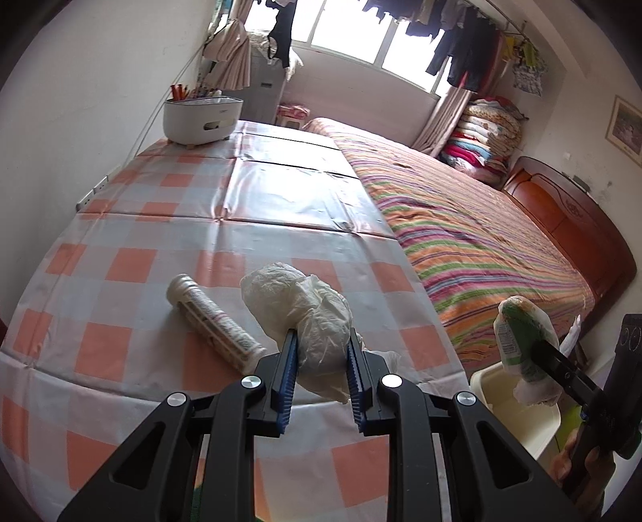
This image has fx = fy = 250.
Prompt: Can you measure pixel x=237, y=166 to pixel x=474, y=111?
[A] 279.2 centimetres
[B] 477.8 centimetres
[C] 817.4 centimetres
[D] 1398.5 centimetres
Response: [A]

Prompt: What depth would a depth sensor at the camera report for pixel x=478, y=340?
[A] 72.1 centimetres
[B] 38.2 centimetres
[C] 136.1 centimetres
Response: [B]

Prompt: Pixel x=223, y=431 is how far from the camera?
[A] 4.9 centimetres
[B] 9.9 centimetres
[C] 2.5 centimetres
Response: [A]

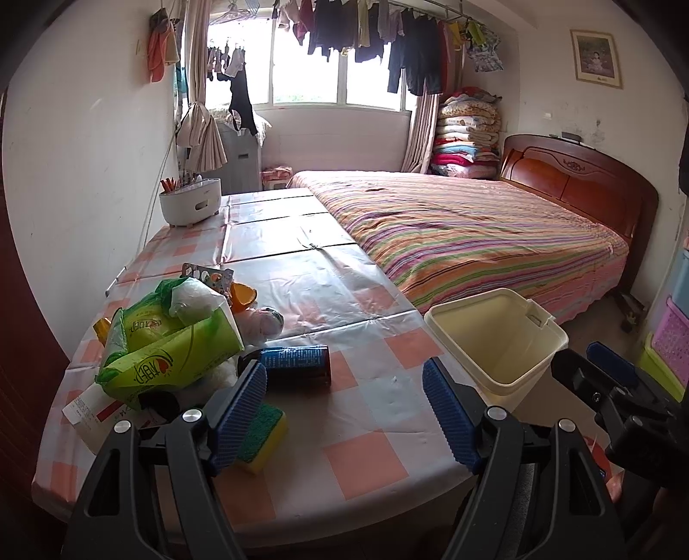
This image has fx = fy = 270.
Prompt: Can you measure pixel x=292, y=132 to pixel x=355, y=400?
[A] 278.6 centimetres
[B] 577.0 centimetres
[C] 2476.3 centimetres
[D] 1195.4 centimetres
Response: [A]

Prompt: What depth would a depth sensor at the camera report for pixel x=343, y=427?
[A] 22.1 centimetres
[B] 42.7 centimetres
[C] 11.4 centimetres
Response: [A]

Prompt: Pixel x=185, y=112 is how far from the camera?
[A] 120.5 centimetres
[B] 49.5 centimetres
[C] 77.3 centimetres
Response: [A]

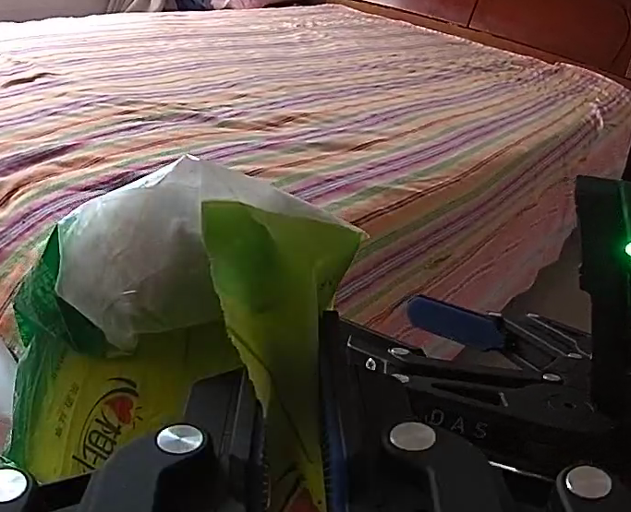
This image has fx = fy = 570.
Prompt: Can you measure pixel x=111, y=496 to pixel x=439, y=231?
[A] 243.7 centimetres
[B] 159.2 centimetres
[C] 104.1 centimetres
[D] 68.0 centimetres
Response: [D]

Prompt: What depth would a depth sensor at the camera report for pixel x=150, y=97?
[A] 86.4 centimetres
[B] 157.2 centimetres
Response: [A]

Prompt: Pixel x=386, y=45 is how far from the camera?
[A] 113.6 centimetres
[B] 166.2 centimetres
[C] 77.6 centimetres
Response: [B]

